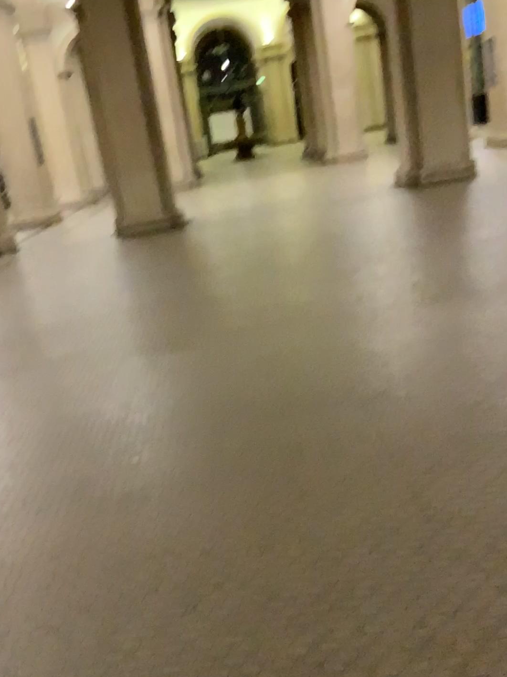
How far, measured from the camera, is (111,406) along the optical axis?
4.04m

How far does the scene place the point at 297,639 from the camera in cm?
198

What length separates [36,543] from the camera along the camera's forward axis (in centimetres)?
271

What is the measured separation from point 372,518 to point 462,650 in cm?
68

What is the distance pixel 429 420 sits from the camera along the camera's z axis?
3.21 m

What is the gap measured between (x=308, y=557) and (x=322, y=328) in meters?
2.60

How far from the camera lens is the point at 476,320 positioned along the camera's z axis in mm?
4472

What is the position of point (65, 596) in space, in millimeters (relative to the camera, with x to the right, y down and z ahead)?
(-580, 794, 2343)

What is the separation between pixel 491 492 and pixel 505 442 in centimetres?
40

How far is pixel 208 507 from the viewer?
9.06 feet

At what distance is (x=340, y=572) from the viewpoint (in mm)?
2244

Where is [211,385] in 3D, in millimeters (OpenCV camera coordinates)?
(-225, 253, 4112)

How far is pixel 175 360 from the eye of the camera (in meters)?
4.66

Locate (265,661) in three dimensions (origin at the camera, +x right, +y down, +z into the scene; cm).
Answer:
(3, 81, 192)

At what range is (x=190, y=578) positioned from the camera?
233 centimetres

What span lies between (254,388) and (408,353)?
2.83 feet
